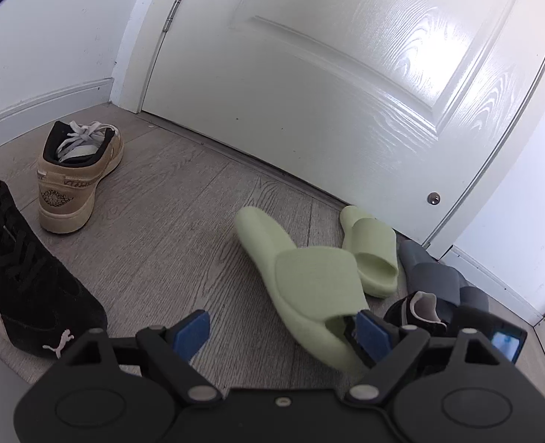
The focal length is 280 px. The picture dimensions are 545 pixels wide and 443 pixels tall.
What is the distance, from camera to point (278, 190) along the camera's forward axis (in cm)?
53.8

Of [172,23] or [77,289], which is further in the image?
[172,23]

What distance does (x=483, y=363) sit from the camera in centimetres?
6.1

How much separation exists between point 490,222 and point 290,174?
21.25 inches

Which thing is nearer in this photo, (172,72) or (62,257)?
(62,257)

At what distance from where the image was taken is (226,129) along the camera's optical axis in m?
0.552

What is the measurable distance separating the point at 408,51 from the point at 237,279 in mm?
503

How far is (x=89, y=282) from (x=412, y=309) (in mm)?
380

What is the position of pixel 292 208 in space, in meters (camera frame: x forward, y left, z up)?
(0.511, -0.037, 0.024)

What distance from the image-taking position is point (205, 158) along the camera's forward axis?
51.9cm

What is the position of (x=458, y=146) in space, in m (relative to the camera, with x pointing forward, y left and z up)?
(0.479, -0.394, 0.171)

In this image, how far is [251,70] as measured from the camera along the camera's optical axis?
18.78 inches

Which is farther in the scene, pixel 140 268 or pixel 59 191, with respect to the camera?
pixel 140 268

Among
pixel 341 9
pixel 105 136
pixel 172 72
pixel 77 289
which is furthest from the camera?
pixel 172 72

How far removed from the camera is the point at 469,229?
581 millimetres

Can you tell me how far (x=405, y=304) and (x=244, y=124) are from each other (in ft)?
1.459

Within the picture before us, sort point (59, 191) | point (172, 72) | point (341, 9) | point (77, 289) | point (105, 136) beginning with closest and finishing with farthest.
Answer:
point (77, 289)
point (59, 191)
point (105, 136)
point (341, 9)
point (172, 72)

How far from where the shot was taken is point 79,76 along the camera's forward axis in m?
0.413

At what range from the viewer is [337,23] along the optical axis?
401 mm

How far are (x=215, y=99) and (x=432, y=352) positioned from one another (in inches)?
22.17

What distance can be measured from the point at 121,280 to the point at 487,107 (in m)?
0.708

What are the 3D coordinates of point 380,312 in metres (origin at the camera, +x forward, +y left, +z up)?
(0.378, -0.164, -0.136)

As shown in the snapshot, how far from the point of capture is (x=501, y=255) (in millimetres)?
597
